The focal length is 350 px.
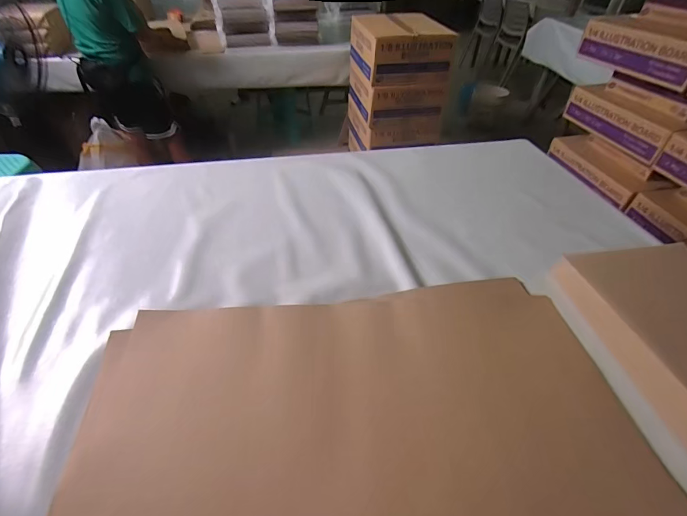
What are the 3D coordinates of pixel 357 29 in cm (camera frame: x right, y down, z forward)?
(6.3, -109.1, 169.0)

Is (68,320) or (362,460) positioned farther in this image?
(68,320)

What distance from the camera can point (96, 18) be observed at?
1.440m

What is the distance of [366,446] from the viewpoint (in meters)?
0.492

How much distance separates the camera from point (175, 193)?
35.00 inches

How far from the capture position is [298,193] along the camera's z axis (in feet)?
2.925

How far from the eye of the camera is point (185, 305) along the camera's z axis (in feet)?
2.083

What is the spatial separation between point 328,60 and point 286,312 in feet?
5.759

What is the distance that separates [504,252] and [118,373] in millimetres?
757

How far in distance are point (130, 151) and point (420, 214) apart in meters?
1.809

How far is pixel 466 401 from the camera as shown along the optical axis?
531 millimetres

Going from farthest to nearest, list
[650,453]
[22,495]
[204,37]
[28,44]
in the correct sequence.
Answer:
1. [204,37]
2. [28,44]
3. [650,453]
4. [22,495]

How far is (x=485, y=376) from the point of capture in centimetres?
55.2

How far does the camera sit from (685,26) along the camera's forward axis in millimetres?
1188

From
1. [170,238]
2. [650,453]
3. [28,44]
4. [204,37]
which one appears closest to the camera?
[650,453]

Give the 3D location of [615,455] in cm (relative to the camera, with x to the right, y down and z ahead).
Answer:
(35.4, 25.7, 46.4)

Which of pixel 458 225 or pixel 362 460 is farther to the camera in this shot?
pixel 458 225

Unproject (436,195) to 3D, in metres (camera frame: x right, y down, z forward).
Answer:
(0.238, -0.160, 0.910)

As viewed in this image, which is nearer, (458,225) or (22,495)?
(22,495)

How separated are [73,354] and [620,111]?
188.4cm

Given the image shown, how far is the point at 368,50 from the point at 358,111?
1.078 ft

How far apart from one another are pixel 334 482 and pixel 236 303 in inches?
13.47

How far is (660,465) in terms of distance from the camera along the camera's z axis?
46.2 centimetres
